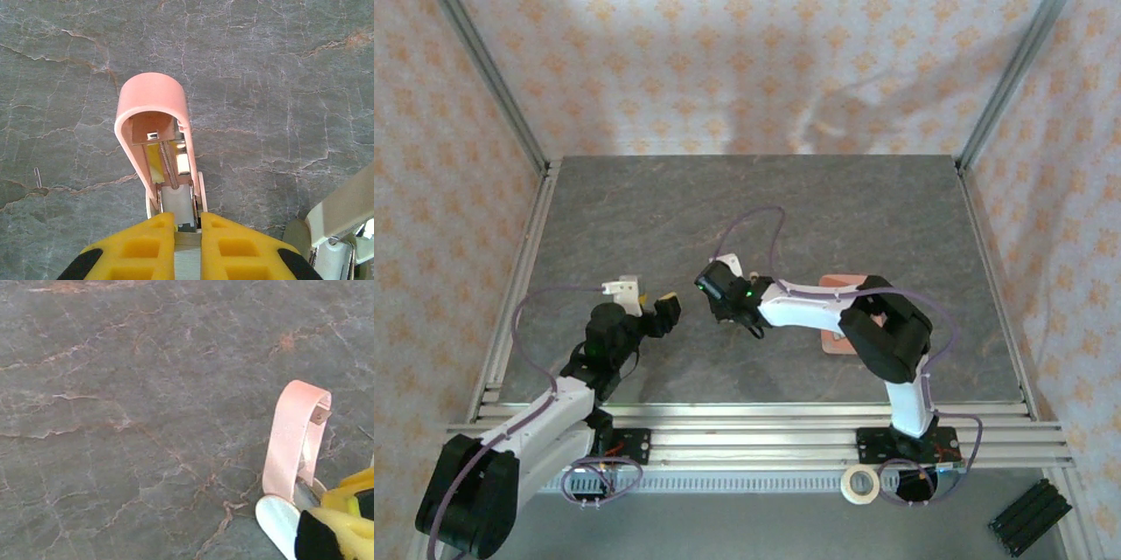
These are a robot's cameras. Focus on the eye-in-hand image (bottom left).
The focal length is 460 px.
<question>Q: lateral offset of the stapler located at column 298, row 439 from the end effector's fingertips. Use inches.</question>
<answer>right: 3.0 inches</answer>
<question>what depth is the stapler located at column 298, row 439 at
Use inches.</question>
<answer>8.0 inches</answer>
